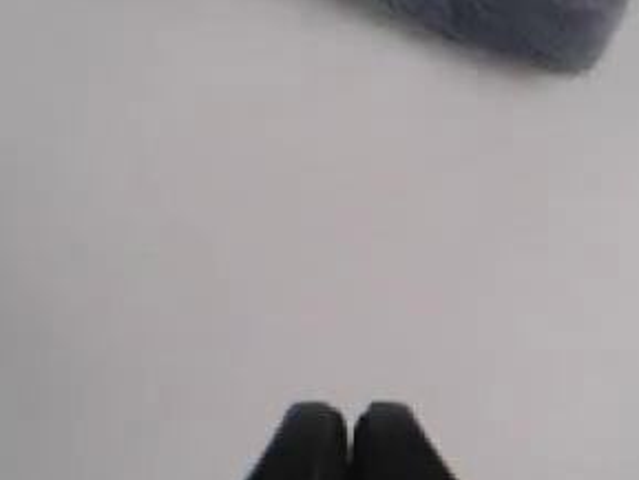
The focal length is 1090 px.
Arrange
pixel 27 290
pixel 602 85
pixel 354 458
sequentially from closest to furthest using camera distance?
pixel 354 458, pixel 602 85, pixel 27 290

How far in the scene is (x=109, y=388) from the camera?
28.0cm

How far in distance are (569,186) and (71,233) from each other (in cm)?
12.3

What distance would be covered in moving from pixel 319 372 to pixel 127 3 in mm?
102

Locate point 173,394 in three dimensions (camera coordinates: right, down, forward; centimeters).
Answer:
(-3.7, 3.9, 27.7)

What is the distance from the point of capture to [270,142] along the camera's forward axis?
263mm

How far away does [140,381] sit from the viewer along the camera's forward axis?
0.912 feet

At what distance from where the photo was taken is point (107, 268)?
0.276 m

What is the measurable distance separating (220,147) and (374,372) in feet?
0.219

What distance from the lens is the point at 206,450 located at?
27.7 cm

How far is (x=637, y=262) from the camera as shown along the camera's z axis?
0.816 ft

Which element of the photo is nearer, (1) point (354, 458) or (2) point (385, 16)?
(1) point (354, 458)

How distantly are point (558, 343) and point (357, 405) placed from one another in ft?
0.167

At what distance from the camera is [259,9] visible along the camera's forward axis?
259 mm

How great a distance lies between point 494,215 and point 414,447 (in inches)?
6.12

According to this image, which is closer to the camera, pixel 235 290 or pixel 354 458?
pixel 354 458

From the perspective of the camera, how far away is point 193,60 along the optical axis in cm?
26.4

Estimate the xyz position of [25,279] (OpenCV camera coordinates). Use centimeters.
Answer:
(-7.5, 1.0, 28.1)

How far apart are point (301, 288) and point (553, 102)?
2.93 inches

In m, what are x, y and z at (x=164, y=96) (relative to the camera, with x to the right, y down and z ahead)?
(-0.038, -0.035, 0.267)

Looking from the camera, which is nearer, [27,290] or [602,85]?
[602,85]

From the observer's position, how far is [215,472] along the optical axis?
27.7 centimetres

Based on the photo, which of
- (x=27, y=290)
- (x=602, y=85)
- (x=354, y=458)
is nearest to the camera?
(x=354, y=458)
